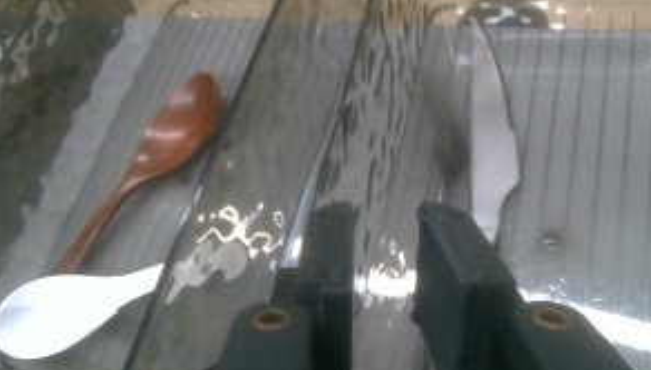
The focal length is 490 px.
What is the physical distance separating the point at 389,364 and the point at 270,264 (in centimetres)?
7.1

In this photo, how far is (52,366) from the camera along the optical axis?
0.260 metres

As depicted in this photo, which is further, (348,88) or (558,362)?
(348,88)

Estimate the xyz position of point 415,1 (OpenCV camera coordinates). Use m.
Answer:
(0.045, -0.091, 0.243)

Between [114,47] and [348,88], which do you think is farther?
[114,47]

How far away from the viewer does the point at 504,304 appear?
0.073 m

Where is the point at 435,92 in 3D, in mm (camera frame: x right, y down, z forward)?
(56, -47, 246)

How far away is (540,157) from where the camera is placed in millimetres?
215

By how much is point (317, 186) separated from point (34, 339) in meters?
0.185

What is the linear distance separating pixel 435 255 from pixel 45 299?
0.797 feet

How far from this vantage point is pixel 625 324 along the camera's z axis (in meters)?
0.177

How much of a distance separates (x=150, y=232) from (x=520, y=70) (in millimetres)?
213

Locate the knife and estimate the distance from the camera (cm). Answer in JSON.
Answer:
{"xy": [493, 150], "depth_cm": 22.1}

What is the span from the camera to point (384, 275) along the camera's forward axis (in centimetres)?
21.7

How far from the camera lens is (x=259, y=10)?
0.313m

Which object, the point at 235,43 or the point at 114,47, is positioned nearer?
the point at 235,43

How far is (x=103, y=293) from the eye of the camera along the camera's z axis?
9.83 inches

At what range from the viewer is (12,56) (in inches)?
11.27
